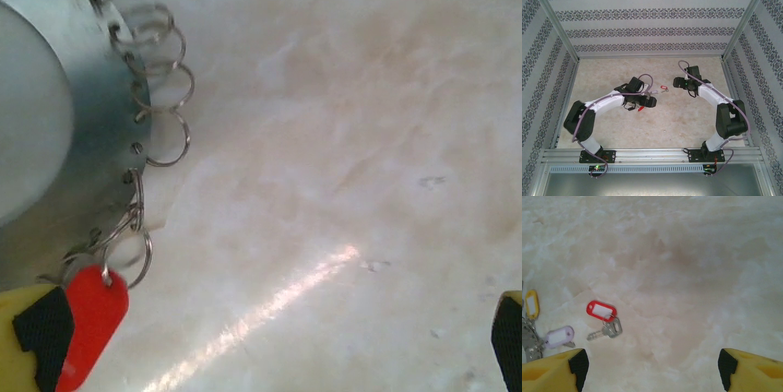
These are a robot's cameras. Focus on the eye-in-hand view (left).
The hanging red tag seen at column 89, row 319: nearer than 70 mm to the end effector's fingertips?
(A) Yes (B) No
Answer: B
